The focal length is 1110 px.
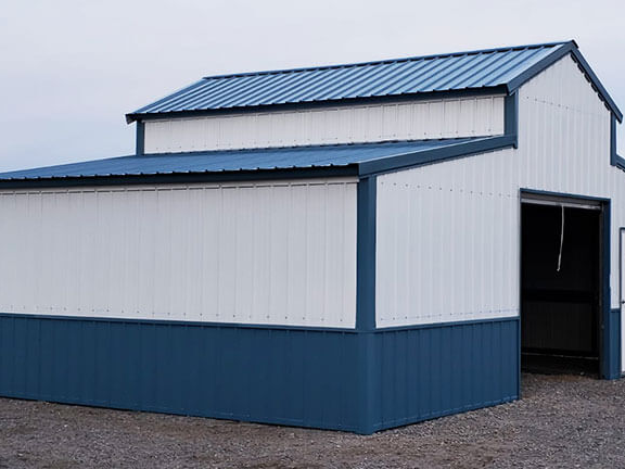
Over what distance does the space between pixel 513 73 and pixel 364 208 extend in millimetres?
4365

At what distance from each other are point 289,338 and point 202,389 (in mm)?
1343

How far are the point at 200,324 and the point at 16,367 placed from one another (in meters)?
3.05

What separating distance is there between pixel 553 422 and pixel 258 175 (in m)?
4.41

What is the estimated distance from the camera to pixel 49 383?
45.5 ft

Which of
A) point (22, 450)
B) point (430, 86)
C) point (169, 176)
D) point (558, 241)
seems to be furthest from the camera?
point (558, 241)

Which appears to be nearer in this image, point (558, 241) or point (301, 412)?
point (301, 412)

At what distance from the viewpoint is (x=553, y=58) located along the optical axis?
15.4m

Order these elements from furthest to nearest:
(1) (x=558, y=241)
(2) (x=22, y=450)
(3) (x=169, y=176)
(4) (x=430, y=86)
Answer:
(1) (x=558, y=241), (4) (x=430, y=86), (3) (x=169, y=176), (2) (x=22, y=450)

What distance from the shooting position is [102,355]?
13398 millimetres

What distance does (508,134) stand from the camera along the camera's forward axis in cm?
1421

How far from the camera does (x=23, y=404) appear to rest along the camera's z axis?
13812mm

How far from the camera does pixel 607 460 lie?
1046 centimetres

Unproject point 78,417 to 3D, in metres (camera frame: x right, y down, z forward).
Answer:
(-2.69, 2.10, 12.75)

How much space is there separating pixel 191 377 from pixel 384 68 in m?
6.92

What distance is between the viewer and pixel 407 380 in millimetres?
12095

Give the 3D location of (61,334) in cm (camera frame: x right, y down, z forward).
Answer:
(-312, 125, 1377)

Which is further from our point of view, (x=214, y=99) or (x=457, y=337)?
(x=214, y=99)

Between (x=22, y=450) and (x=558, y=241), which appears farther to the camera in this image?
(x=558, y=241)

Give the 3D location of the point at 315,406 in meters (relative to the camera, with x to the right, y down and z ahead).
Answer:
(0.03, 1.84, 11.81)

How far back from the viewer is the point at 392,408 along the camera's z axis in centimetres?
1184

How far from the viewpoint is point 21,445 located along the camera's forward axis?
36.1ft

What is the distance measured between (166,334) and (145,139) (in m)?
5.50
